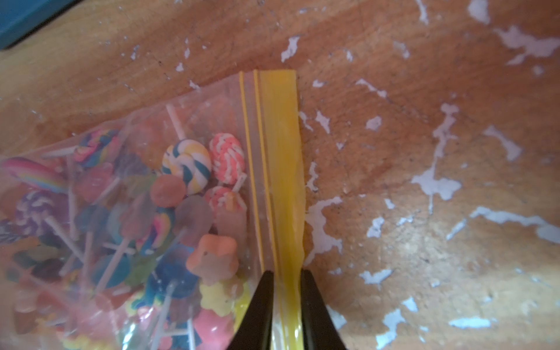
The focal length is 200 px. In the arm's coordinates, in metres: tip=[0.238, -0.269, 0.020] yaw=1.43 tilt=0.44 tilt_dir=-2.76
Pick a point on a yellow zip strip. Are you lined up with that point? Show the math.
Yellow zip strip: at (259, 236)
Where the gripper would land: (285, 274)
Error right in the image ≈ -0.014 m
Error up in the image ≈ 0.017 m
Image right, in the arm's axes = (cos(yaw), sin(yaw)) = (cos(1.43), sin(1.43)) = (0.140, 0.990)
Image up, in the arm's axes = (-sin(yaw), cos(yaw)) = (-0.990, 0.140)
Move = error right × image right + error up × image up = -0.014 × (0.140, 0.990) + 0.017 × (-0.990, 0.140) = (-0.019, -0.011) m
Goal = tip + move = (0.238, -0.269) + (-0.019, -0.011) = (0.219, -0.280) m
Length of the move = √((-0.019)² + (-0.011)²) = 0.022 m
Lined up (within 0.02 m)? 0.022 ≥ 0.02, so no
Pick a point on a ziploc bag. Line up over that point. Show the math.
Ziploc bag: at (193, 178)
Where the gripper would land: (285, 274)
Error right in the image ≈ -0.047 m
Error up in the image ≈ 0.046 m
Image right, in the arm's axes = (cos(yaw), sin(yaw)) = (cos(1.43), sin(1.43)) = (0.140, 0.990)
Image up, in the arm's axes = (-sin(yaw), cos(yaw)) = (-0.990, 0.140)
Move = error right × image right + error up × image up = -0.047 × (0.140, 0.990) + 0.046 × (-0.990, 0.140) = (-0.052, -0.040) m
Goal = tip + move = (0.238, -0.269) + (-0.052, -0.040) = (0.186, -0.309) m
Length of the move = √((-0.052)² + (-0.040)²) = 0.066 m
Lined up before the move (within 0.02 m)? 0.066 ≥ 0.02, so no
